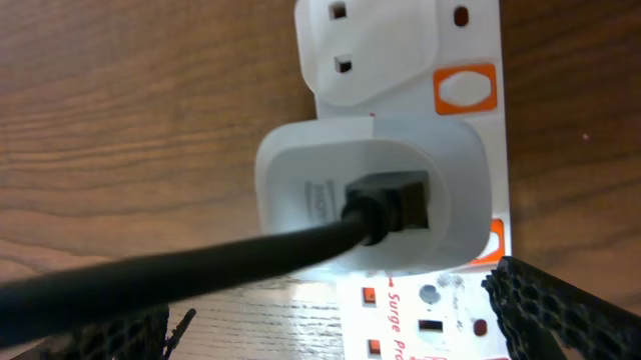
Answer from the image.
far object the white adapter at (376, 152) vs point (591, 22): Point (591, 22)
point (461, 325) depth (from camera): 11.8 centimeters
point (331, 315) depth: 16.2 centimeters
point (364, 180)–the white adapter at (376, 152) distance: 1.2 centimeters
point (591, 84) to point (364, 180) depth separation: 4.1 centimeters
